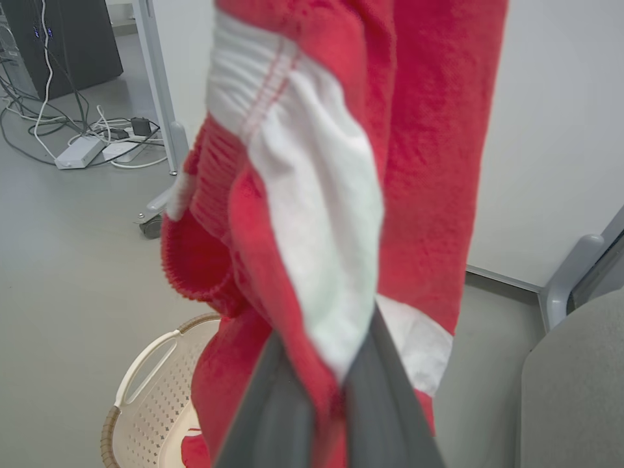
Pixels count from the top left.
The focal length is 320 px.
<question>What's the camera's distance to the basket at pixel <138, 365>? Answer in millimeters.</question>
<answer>413 mm</answer>
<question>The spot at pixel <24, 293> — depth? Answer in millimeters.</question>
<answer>689 mm</answer>
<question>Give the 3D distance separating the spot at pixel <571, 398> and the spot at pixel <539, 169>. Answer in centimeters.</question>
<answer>37.1 cm</answer>
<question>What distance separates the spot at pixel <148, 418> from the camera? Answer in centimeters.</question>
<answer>44.0 cm</answer>
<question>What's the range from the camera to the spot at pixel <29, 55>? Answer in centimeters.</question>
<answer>130.7 cm</answer>
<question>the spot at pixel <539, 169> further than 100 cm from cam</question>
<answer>No</answer>
